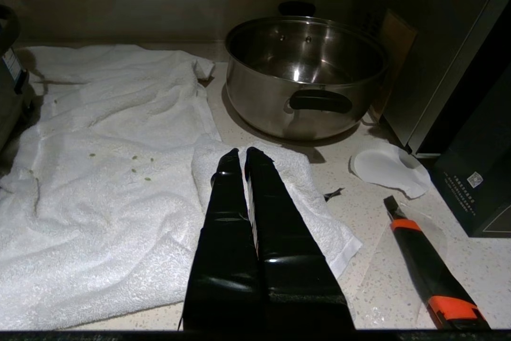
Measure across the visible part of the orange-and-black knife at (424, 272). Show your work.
Actual size ≈ 3.9 cm
Endpoints: (412, 280), (443, 260)
Size in pixels = √((443 - 412)² + (280 - 260)²) = 37 px
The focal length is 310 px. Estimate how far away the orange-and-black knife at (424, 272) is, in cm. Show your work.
Depth = focal length · actual size / size in pixels = 310 · 3.9 / 37 = 32.7 cm
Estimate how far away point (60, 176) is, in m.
0.41
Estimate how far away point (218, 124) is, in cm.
51.3
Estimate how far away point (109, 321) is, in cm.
29.7
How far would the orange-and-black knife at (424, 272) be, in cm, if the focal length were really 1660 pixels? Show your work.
Depth = focal length · actual size / size in pixels = 1660 · 3.9 / 37 = 175.0 cm
